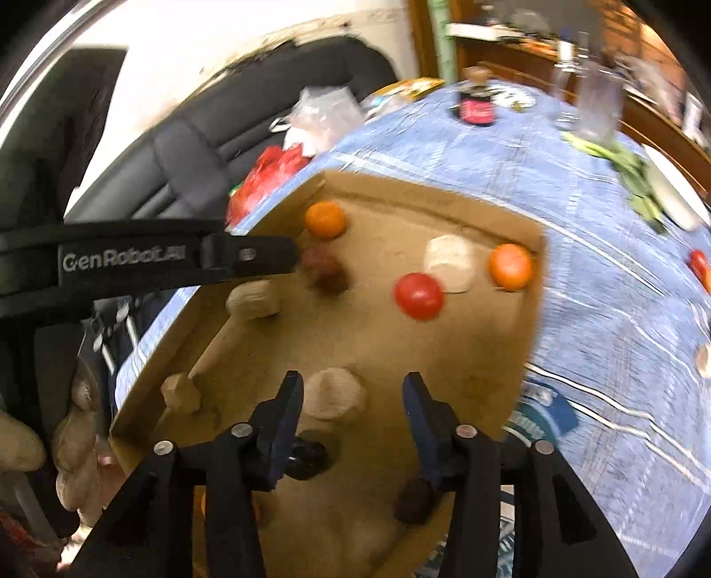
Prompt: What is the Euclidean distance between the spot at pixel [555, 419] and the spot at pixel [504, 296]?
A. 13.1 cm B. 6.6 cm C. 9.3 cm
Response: C.

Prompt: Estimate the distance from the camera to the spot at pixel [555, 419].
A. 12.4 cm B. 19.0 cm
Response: A.

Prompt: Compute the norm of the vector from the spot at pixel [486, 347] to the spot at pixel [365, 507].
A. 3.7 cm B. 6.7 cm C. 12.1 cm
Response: C.

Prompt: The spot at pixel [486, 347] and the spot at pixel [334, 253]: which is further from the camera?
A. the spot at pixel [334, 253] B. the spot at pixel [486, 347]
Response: A.

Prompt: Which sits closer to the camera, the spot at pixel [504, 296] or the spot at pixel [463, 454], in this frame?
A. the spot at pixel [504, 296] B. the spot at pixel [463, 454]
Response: B.

